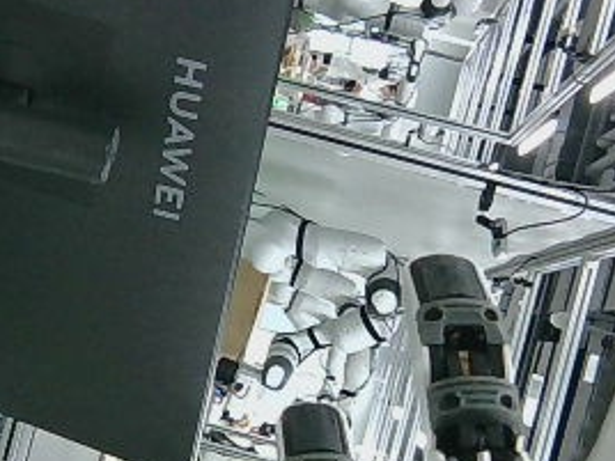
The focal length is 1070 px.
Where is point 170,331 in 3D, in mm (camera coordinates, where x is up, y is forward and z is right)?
(-70, 731, -95)

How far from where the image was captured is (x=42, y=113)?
2.042ft

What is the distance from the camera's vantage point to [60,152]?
2.007ft

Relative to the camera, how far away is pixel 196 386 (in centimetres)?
74.7

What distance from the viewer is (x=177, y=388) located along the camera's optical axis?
75.1 centimetres

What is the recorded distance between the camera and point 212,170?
2.213 ft

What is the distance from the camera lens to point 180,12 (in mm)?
638

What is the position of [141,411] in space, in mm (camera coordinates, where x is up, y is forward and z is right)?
(-133, 768, -122)

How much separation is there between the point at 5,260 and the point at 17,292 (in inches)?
1.01

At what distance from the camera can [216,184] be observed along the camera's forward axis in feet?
2.223

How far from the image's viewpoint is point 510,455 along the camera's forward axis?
210 mm

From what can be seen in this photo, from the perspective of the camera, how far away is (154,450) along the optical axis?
78.4 cm

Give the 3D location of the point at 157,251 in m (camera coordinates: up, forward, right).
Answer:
(-0.014, 0.704, -0.100)
